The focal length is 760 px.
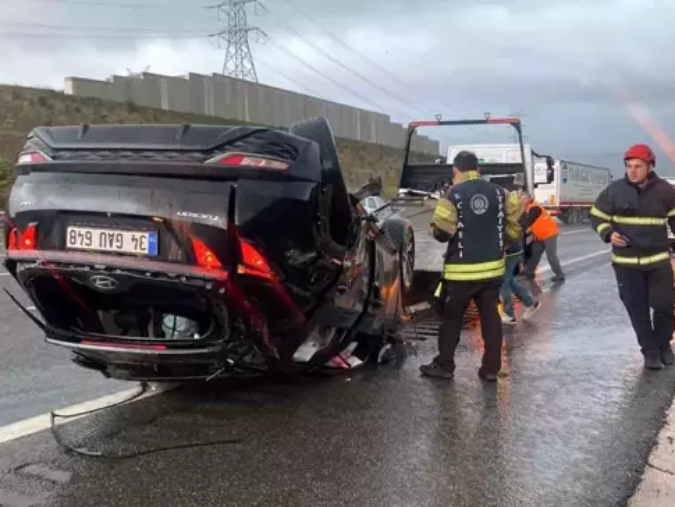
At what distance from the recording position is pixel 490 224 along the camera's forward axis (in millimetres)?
5570

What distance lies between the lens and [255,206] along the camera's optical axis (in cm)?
361

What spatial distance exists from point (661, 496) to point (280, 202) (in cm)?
223

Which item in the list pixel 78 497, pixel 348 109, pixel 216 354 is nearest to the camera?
pixel 78 497

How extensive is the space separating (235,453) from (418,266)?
3.83 metres

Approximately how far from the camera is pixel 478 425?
452 centimetres

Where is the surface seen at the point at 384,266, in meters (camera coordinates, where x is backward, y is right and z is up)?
(-5.43, 0.34, -0.09)

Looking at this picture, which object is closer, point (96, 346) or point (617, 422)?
point (96, 346)

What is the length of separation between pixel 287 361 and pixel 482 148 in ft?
47.6

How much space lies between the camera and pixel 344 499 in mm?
3424

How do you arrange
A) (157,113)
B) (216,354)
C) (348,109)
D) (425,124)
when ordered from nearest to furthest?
1. (216,354)
2. (425,124)
3. (157,113)
4. (348,109)

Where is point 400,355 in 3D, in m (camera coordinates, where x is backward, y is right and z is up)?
(-6.06, 0.50, -0.81)

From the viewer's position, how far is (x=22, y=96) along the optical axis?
36.3m

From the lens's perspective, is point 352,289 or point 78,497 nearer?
point 78,497

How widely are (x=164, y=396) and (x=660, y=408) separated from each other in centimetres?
320

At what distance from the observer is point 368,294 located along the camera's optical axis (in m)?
5.02

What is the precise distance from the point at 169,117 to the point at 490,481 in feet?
128

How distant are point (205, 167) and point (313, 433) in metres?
1.65

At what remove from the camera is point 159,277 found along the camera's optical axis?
361 cm

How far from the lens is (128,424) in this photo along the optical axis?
14.2ft

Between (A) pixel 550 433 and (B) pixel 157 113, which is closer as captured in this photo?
(A) pixel 550 433

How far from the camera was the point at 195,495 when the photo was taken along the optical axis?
3400 millimetres

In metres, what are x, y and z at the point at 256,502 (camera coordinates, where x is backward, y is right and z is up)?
(-3.36, -0.36, -1.10)
